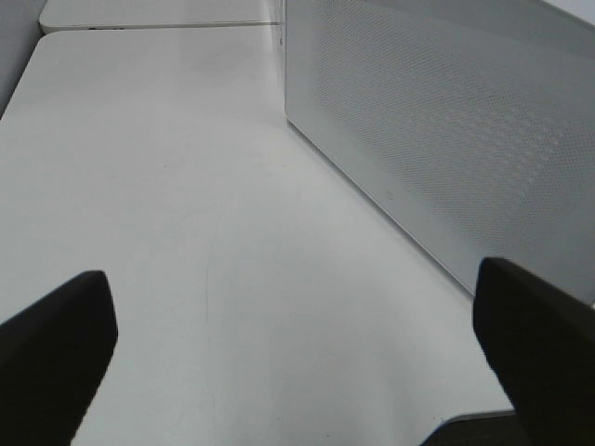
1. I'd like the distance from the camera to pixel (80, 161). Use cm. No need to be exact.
Pixel (80, 161) has a depth from the camera of 51 centimeters.
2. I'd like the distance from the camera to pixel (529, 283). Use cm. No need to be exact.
Pixel (529, 283) has a depth from the camera of 10 centimeters.
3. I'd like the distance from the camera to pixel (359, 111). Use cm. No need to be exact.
Pixel (359, 111) has a depth from the camera of 43 centimeters.
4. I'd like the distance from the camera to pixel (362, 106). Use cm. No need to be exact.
Pixel (362, 106) has a depth from the camera of 42 centimeters.
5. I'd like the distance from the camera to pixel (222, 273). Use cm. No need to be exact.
Pixel (222, 273) has a depth from the camera of 42 centimeters.
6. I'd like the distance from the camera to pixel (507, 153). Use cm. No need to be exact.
Pixel (507, 153) has a depth from the camera of 31 centimeters.
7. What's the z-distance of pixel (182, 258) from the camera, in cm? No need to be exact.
The estimated depth of pixel (182, 258) from the camera is 43 centimeters.
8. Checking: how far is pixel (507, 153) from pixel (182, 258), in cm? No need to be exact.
Pixel (507, 153) and pixel (182, 258) are 29 centimeters apart.
